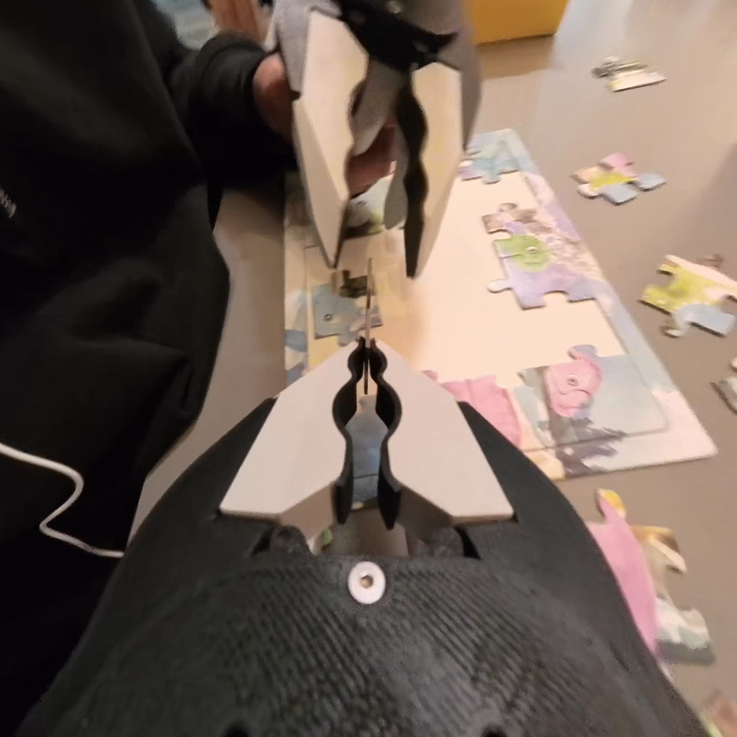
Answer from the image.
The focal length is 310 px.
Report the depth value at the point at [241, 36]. about 250 millimeters
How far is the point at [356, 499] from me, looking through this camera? about 160 millimeters
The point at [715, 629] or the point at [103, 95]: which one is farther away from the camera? the point at [103, 95]
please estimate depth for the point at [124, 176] about 194 millimeters
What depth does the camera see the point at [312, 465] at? about 74 millimeters
